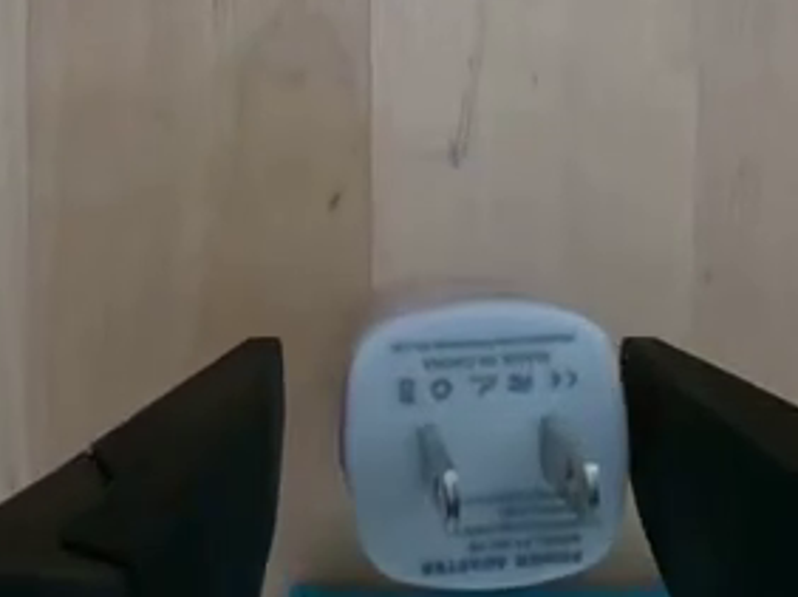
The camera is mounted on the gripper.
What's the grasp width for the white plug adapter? Something like 2.8 centimeters.
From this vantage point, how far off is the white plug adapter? The camera is 9.2 centimeters from the white plug adapter.
